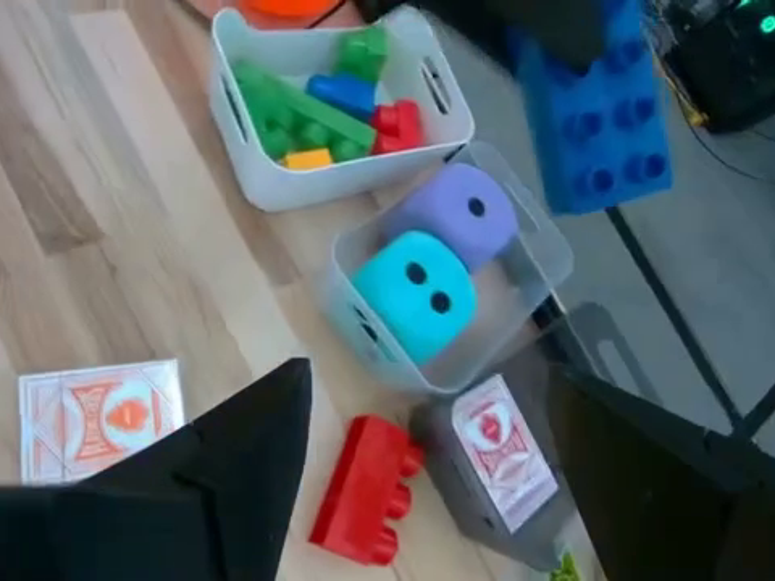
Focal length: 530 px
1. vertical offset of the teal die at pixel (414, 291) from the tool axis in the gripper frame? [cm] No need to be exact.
down by 7
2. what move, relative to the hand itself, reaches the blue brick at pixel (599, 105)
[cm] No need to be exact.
right by 5, up by 5 and forward by 6
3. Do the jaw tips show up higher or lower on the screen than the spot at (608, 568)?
higher
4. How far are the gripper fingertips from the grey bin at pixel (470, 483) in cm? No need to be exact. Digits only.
31
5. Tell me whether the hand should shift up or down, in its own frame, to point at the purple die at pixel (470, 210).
down
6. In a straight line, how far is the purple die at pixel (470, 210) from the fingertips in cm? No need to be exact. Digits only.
34
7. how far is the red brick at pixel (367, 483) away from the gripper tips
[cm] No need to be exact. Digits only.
29
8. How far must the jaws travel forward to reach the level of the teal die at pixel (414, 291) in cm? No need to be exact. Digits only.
25
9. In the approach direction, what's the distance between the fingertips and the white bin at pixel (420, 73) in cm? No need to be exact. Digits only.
42
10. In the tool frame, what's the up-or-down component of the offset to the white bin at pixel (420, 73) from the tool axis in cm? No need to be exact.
up by 8
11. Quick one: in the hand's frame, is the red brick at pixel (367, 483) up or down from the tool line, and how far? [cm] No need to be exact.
down by 20
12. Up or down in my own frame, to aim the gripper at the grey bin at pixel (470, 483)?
down
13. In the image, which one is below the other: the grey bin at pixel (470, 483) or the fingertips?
the grey bin at pixel (470, 483)
